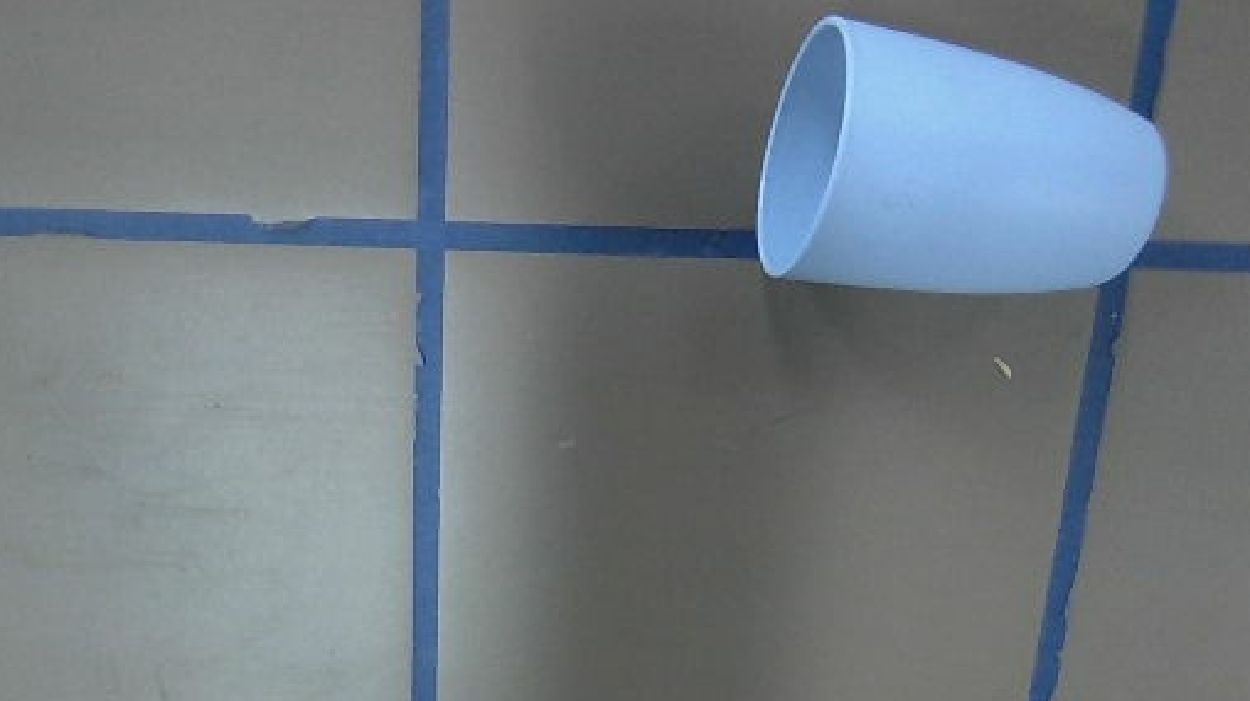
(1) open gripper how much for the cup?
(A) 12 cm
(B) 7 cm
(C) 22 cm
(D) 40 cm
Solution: (B) 7 cm
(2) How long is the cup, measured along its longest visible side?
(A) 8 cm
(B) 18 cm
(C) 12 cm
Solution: (C) 12 cm
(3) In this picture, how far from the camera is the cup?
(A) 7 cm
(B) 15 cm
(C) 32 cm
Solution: (C) 32 cm
